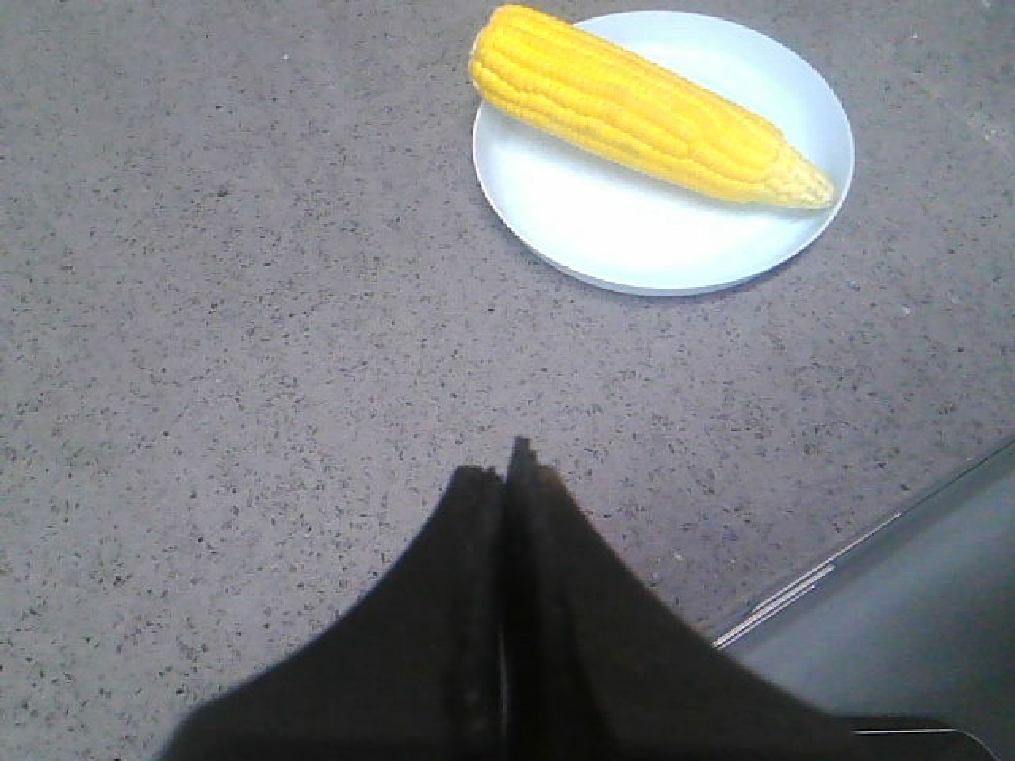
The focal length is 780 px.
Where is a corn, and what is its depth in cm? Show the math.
Pixel: (555, 75)
Endpoints: (476, 39), (828, 204)
Apparent size = √((828 - 476)² + (204 - 39)²) = 389 px
True size ≈ 18.0 cm
Depth = focal length · true size / apparent size = 780 · 18.0 / 389 = 36.1 cm
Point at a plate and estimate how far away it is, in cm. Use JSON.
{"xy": [625, 230], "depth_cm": 37.3}
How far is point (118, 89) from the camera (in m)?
0.447
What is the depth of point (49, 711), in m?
0.282
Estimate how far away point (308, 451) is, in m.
0.328
